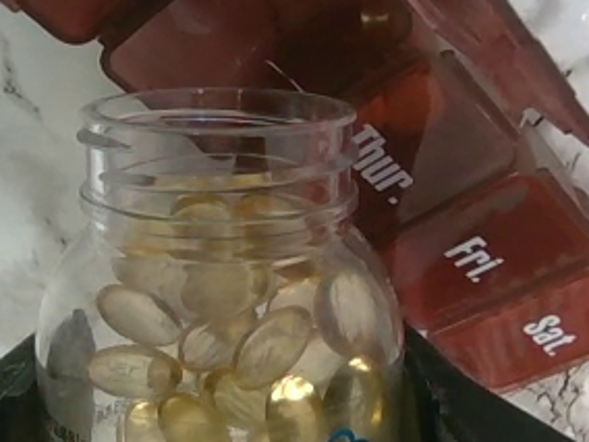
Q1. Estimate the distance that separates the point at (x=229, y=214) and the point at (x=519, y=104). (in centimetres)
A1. Roughly 5.5 cm in a straight line.

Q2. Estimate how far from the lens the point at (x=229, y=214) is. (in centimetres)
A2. The depth is 9.7 cm.

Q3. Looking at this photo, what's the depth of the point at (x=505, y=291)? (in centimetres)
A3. I'd say 14.9 cm.

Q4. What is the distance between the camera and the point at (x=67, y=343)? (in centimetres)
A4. Somewhere near 9.9 cm.

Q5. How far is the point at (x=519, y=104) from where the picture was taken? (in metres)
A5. Around 0.127 m.

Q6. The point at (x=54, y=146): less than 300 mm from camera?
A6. Yes

